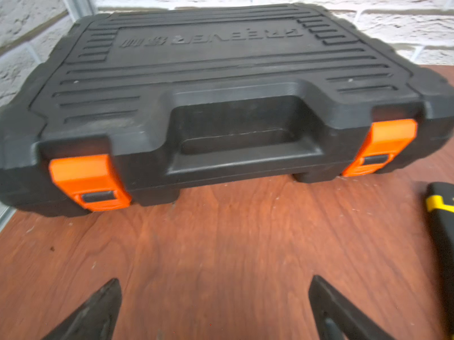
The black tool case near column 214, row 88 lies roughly 0.13 m from the fingertips.
